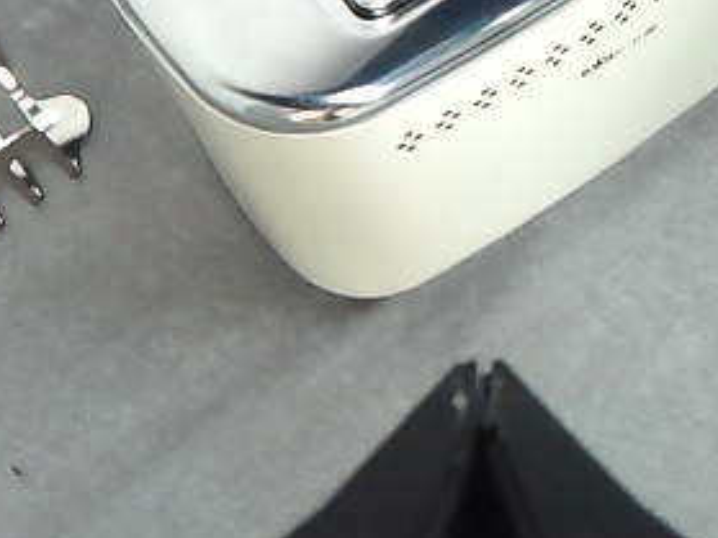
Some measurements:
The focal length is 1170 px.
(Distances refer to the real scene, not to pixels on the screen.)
**Based on this photo, what's the distance between the spot at pixel <317, 307> and the spot at pixel <127, 444>?**
90 millimetres.

**Based on this photo, what's the distance between the spot at pixel <436, 464> and the spot at pixel <209, 261>?**
402 millimetres.

**Based on this photo, what's the distance between the spot at pixel <261, 346> and the spot at pixel <119, 47>?**
161 millimetres.

**Between the spot at pixel <436, 464> and the spot at pixel <127, 444>, which is at greater depth?**
The spot at pixel <127, 444>.

**What's the camera's distance to the spot at pixel <209, 261>?**
501 millimetres.

